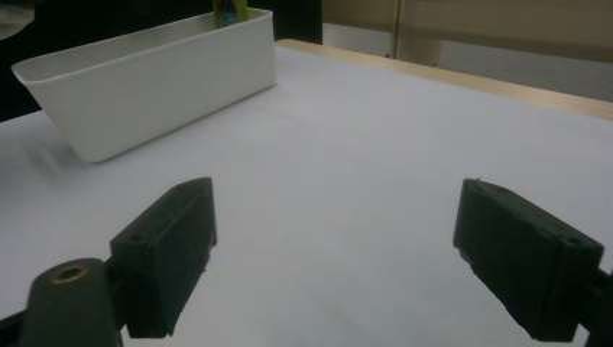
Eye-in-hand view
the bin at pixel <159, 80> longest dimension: 25.6 cm
